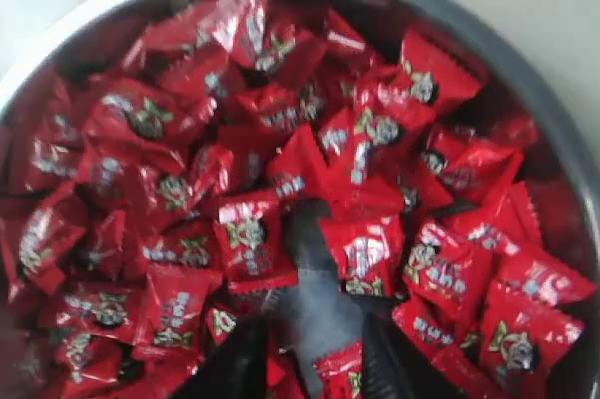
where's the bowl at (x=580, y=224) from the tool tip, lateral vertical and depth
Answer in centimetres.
7.7 cm to the right, 2.0 cm up and 3.2 cm forward
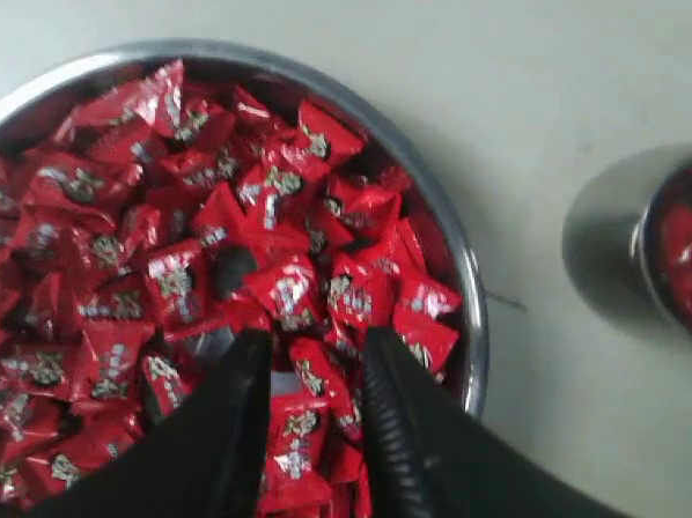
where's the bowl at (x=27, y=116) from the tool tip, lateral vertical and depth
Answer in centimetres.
11.6 cm to the left, 2.9 cm up and 13.1 cm forward
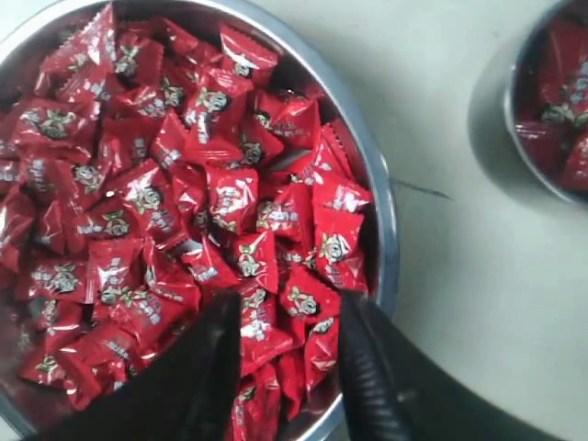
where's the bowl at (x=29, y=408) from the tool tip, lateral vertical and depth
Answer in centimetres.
13.1 cm to the left, 10.5 cm down and 7.8 cm forward
